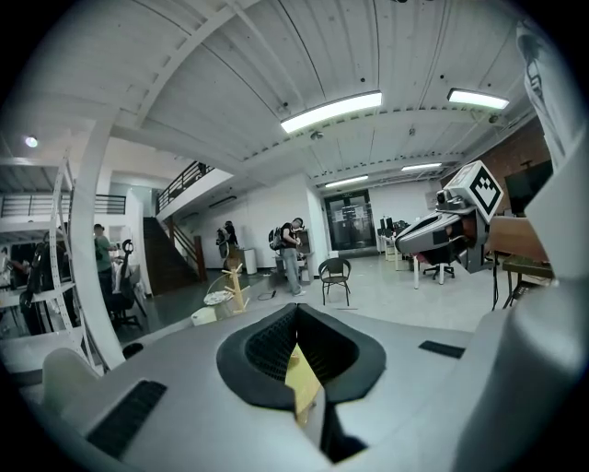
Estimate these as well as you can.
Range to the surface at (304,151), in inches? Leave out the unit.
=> 105
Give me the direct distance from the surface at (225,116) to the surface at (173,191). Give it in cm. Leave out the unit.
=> 465
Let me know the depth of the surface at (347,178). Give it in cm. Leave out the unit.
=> 371
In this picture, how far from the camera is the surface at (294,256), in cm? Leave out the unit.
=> 264
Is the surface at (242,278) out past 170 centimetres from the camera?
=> Yes
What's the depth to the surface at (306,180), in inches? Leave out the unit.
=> 143
